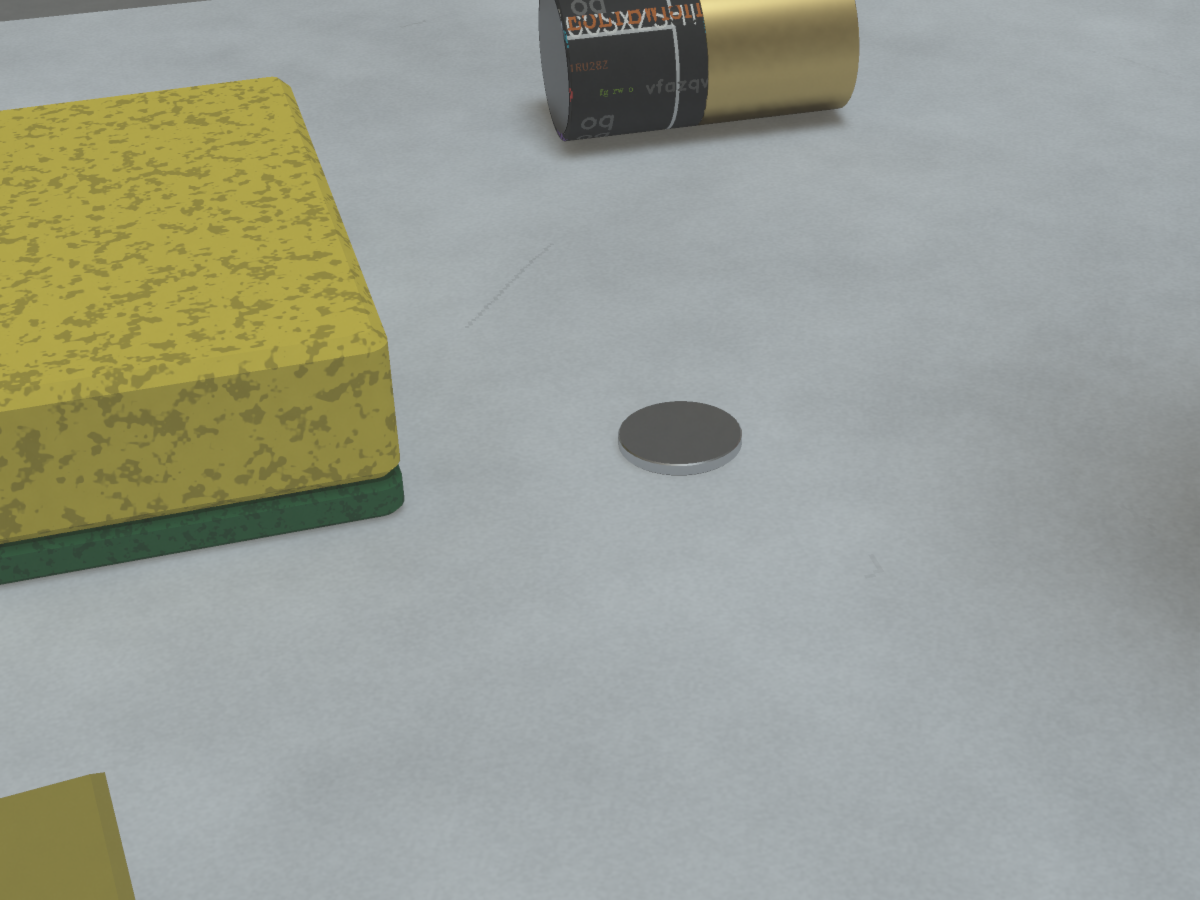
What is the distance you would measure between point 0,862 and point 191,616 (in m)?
0.073

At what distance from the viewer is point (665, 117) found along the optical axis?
1.225 feet

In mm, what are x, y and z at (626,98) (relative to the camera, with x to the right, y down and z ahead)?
(5, -71, 366)

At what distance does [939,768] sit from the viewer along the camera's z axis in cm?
21.4

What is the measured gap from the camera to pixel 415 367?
0.987 feet

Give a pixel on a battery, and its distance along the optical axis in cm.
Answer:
(692,61), 36.5 cm

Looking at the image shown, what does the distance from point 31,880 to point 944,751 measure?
0.105 metres

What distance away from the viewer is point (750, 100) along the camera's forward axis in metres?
0.374

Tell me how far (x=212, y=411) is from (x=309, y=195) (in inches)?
2.21

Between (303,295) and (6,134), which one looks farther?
(6,134)

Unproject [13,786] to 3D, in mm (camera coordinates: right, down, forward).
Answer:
(-70, 40, 217)

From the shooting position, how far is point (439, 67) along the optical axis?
423mm

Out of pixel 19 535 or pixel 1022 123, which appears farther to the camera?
pixel 1022 123

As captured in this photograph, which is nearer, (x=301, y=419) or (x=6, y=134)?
(x=301, y=419)

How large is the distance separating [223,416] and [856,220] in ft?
0.474

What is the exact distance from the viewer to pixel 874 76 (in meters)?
0.408

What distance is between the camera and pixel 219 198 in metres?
0.289

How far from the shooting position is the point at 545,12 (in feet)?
1.235
